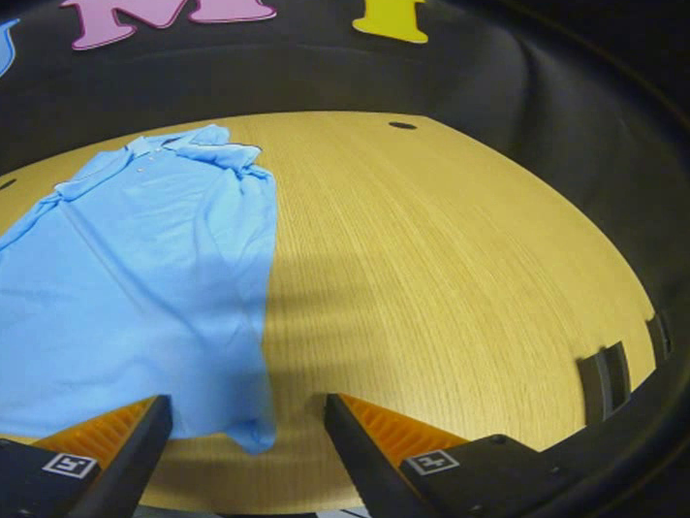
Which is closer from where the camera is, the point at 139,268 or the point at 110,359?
the point at 110,359

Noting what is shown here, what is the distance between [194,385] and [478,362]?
174mm

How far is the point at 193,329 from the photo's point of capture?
16.9 cm

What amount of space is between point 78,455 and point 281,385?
0.365 ft

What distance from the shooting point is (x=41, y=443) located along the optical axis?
0.156 ft

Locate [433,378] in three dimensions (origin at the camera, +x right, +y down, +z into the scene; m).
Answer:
(0.057, 0.076, 0.167)

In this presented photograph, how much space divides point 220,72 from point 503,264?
24.10 inches

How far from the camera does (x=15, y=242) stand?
0.205 meters

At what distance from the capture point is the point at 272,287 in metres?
0.207

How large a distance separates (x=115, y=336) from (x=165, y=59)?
0.594m

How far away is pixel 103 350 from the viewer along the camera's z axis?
141mm

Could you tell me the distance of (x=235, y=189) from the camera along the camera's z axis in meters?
0.303

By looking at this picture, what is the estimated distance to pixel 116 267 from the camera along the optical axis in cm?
20.1

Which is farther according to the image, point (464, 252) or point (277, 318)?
point (464, 252)

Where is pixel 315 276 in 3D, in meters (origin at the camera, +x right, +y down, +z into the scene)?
(-0.021, 0.014, 0.220)

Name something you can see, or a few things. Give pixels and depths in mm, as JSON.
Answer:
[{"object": "shirt", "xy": [126, 283], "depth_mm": 189}]

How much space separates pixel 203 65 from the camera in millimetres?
460
